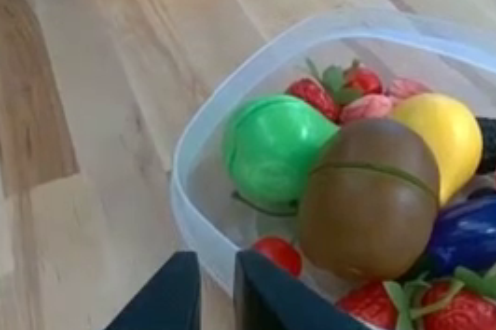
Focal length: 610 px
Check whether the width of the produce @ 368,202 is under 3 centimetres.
Nope
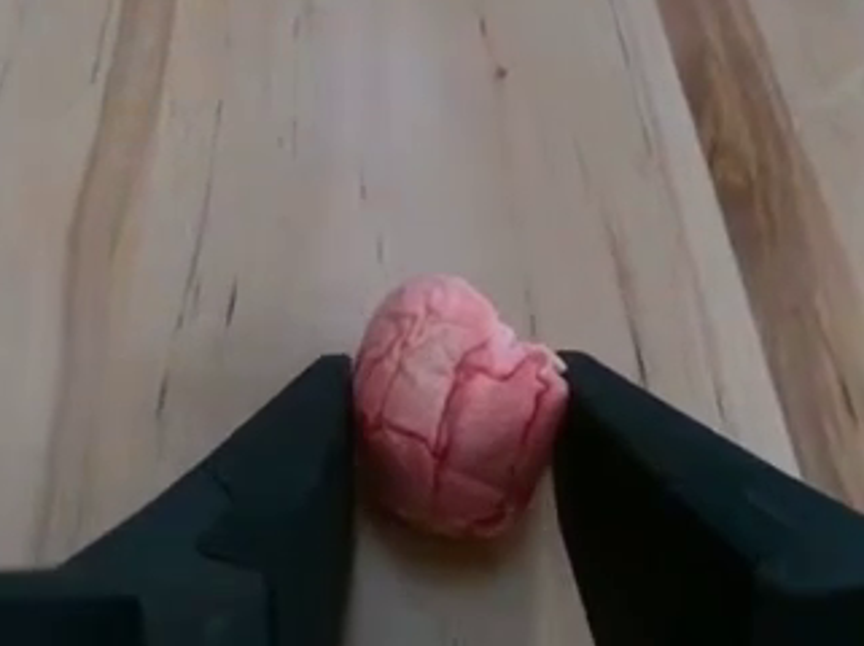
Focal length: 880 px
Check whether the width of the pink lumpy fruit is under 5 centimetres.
Yep
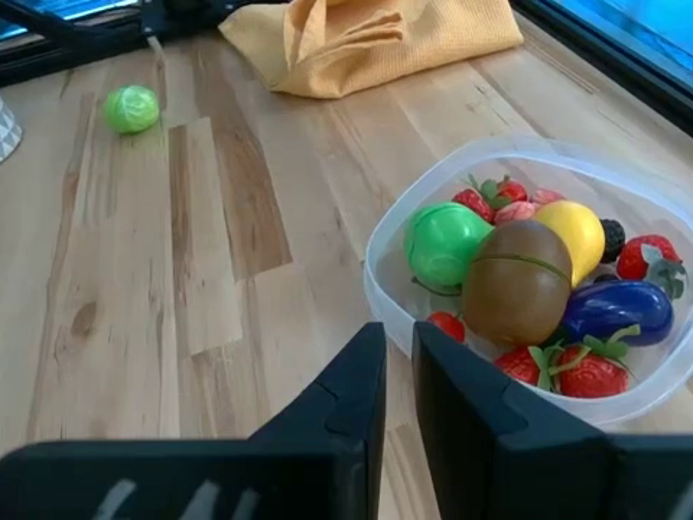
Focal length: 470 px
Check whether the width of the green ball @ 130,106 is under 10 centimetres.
Yep
